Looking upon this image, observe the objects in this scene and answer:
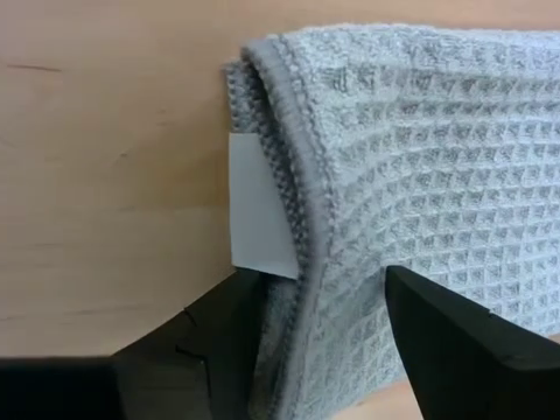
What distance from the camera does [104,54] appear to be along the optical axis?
0.08 meters

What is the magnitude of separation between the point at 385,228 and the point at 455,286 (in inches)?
1.50

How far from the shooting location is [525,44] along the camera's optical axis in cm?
10.4

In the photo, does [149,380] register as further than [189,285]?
No

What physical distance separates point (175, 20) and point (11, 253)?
6.3 centimetres

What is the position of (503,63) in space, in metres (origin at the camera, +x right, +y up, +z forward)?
(0.062, 0.041, 0.102)

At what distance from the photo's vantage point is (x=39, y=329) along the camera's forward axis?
0.10 m

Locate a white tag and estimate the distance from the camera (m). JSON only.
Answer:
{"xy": [259, 218], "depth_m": 0.095}

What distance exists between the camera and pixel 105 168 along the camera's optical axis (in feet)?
0.28

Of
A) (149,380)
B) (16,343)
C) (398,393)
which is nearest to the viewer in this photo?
(149,380)

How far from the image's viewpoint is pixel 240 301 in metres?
0.08

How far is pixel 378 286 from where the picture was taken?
0.11 meters

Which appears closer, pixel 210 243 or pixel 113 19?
pixel 113 19

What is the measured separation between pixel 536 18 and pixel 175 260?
0.12 meters

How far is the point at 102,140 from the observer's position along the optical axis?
82 mm

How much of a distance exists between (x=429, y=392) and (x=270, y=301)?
1.69 inches

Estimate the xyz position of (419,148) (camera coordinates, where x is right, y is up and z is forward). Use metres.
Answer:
(0.039, 0.017, 0.104)

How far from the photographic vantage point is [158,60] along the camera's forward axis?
0.262ft
